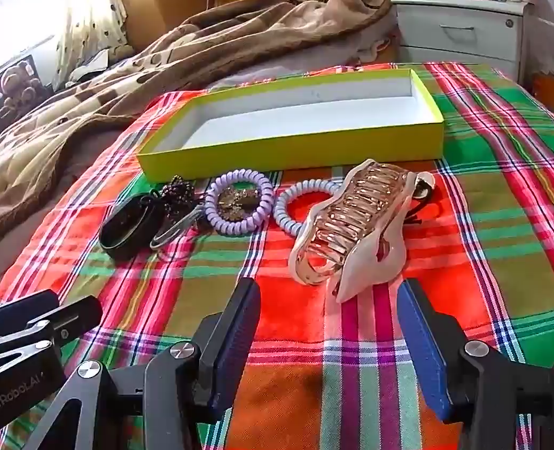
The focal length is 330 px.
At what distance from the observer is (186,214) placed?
0.795 feet

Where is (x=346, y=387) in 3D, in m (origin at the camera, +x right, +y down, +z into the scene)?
(0.028, 0.072, 0.130)

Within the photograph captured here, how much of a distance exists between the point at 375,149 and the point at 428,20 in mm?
790

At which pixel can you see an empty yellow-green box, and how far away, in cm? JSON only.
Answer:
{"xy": [296, 149], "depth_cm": 25.8}

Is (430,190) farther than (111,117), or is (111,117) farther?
(111,117)

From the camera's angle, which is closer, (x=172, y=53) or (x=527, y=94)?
(x=527, y=94)

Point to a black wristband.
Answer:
(125, 232)

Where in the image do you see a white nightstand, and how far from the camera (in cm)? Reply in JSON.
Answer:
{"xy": [459, 32], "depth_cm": 69.2}

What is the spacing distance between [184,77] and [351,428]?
688mm

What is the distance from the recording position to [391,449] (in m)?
0.104

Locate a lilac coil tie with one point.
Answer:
(240,203)

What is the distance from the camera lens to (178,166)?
11.35 inches

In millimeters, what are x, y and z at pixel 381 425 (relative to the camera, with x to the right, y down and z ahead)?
(40, 84, 114)

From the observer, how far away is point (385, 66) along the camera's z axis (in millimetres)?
419

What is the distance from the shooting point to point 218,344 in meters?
0.086

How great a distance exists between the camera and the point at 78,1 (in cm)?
172.4

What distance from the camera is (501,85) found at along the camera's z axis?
32.2 cm

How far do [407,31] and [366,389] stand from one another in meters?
0.992

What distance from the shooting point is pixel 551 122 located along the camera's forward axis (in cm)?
24.0

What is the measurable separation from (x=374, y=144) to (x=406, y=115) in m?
0.093

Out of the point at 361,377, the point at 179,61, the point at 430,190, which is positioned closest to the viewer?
the point at 361,377
